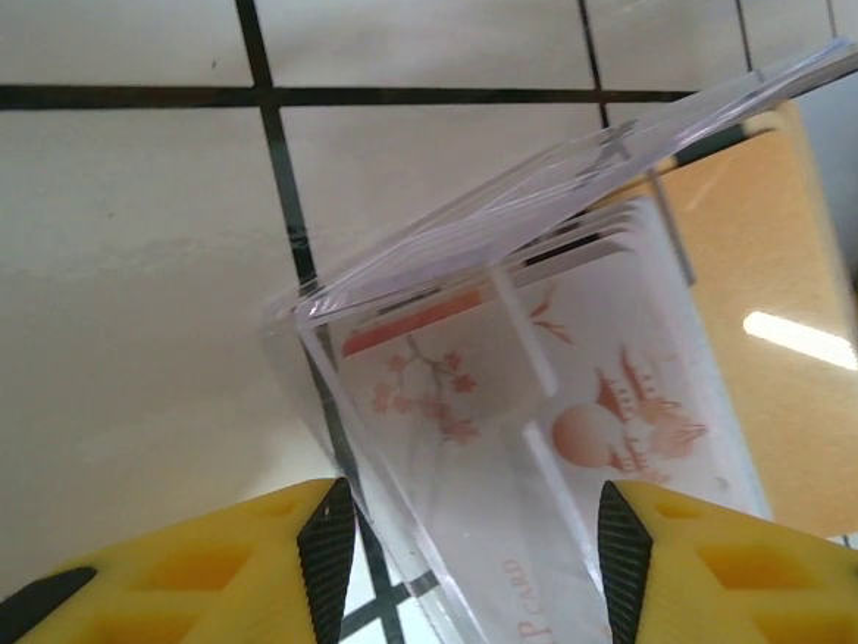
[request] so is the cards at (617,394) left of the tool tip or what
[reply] no
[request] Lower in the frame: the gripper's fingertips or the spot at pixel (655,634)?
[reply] the spot at pixel (655,634)
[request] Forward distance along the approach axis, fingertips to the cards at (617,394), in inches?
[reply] around 0.4 in
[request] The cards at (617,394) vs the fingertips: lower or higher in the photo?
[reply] higher
